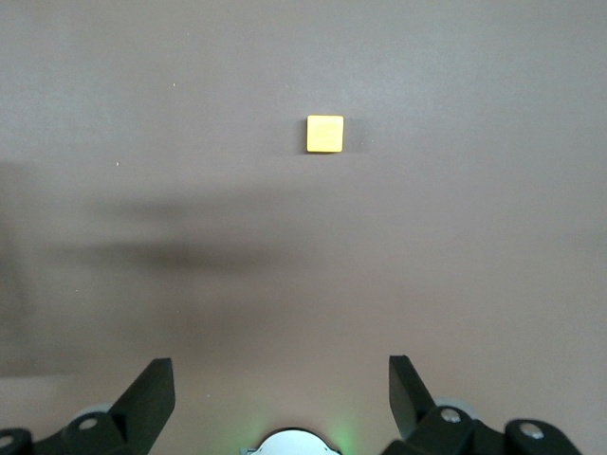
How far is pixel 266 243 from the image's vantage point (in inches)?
24.07

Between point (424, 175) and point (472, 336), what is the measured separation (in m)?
0.302

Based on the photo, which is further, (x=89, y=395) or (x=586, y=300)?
(x=89, y=395)

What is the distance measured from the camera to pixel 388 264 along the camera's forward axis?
0.617 meters

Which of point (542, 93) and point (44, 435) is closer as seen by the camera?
point (542, 93)

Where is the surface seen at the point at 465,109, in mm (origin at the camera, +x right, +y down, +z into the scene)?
(242, -182, 555)

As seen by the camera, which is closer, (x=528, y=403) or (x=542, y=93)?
(x=542, y=93)

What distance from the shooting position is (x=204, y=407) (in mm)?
692

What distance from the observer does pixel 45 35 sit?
53.9 cm

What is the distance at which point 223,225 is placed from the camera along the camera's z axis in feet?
1.985

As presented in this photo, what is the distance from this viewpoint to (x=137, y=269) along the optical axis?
0.627m

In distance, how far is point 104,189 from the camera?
0.593m

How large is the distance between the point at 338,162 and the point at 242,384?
1.441 ft

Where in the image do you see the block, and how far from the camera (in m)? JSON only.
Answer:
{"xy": [324, 133], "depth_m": 0.525}

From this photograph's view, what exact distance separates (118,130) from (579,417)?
0.961 meters

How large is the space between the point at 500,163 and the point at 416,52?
21.5 centimetres

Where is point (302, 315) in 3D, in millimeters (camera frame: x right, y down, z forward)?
(-7, 151, 642)

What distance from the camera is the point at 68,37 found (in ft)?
1.769
